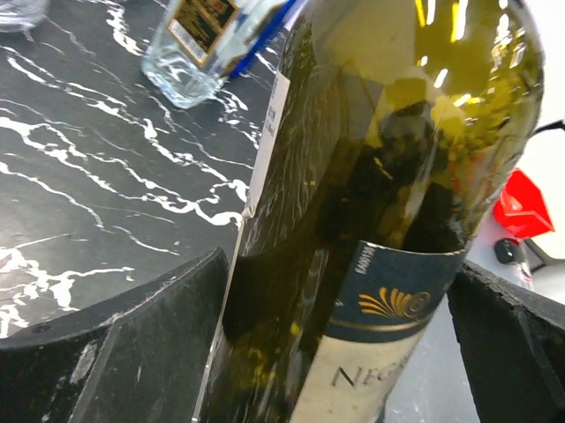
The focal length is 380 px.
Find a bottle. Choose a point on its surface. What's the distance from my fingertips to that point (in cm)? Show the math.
Where the fingertips would meet: pixel (333, 260), depth ≈ 14.9 cm
Bottle: pixel (402, 115), depth ≈ 8.0 cm
Ahead = object depth − fingertip depth = 8.0 − 14.9 = -6.9 cm
Right of the fingertips ≈ 1.6 cm
Down from the fingertips ≈ -3.9 cm
Distance = √(ahead² + right² + down²) = √((-6.9)² + 1.6² + (-3.9)²) = 8.1 cm
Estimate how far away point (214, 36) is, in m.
0.327
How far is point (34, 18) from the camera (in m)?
0.320
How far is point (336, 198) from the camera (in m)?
0.089
